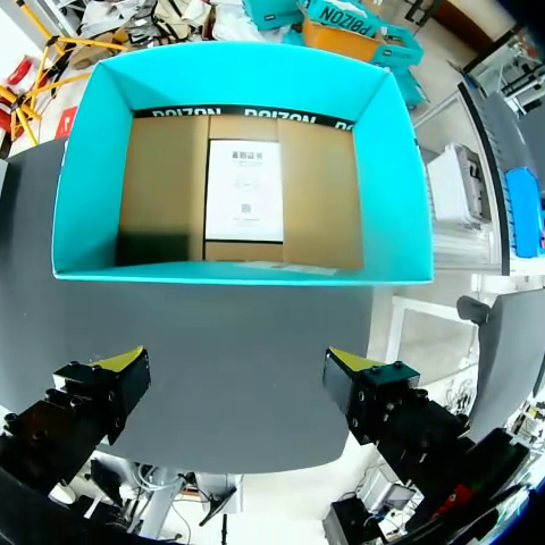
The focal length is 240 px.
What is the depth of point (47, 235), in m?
0.344
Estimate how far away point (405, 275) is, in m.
0.239
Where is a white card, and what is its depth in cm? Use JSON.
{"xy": [243, 170], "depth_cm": 34.7}
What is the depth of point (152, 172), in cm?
34.2
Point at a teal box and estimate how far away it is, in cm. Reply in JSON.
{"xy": [150, 82], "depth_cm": 25.0}
